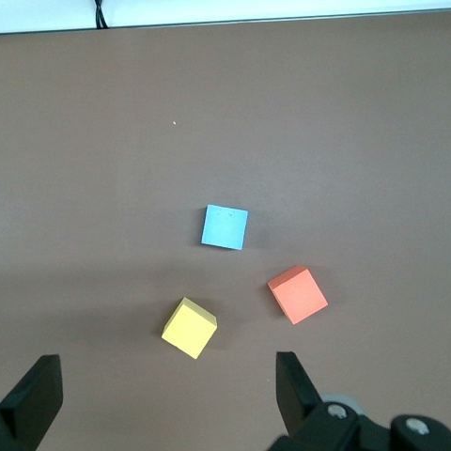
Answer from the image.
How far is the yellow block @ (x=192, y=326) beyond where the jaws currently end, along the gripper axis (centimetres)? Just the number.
36.5
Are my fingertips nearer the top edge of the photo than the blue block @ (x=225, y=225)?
no
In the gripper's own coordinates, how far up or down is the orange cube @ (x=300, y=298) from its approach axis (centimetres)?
9.2 down
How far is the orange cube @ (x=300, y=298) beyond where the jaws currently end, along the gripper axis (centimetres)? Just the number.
37.3
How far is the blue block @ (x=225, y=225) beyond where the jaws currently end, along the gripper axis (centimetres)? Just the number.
38.2
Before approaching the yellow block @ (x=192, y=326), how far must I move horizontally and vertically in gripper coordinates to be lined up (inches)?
0.5 right, then 5.2 down
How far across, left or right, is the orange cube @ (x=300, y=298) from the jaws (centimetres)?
17.6 right
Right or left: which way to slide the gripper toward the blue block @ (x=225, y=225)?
right
